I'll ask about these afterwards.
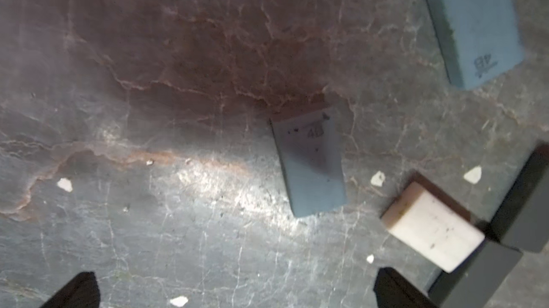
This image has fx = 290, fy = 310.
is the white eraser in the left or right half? Right.
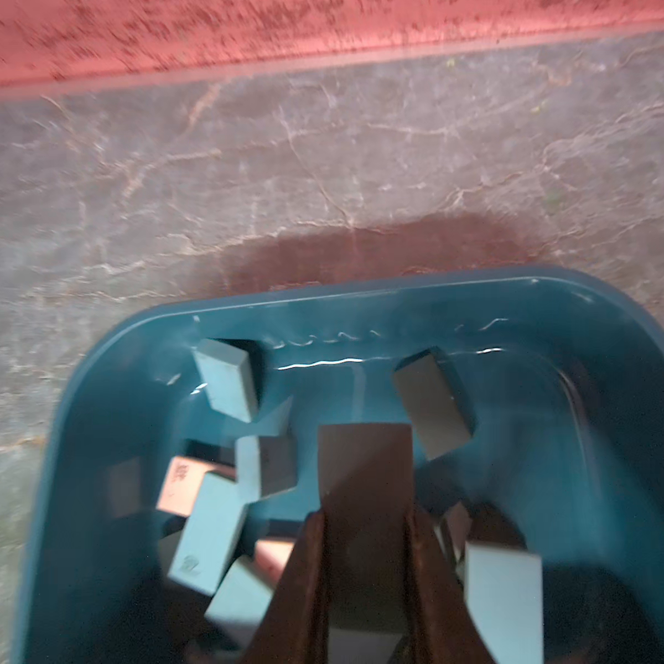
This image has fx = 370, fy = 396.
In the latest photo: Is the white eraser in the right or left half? Left.
